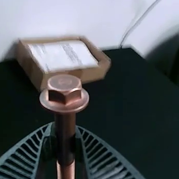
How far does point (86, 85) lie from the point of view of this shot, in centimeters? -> From the lens, point (86, 85) is about 54.3 centimeters away.
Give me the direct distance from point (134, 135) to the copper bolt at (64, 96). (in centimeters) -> Point (134, 135) and the copper bolt at (64, 96) sit about 38.4 centimeters from each other.
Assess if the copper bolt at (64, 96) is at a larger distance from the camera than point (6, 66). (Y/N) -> N
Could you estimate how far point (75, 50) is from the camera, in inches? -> Measured from the camera, point (75, 50) is 22.5 inches away.
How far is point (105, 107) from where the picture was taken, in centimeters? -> The distance from the camera to point (105, 107) is 50.2 centimeters.
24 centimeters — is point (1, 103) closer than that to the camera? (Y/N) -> N
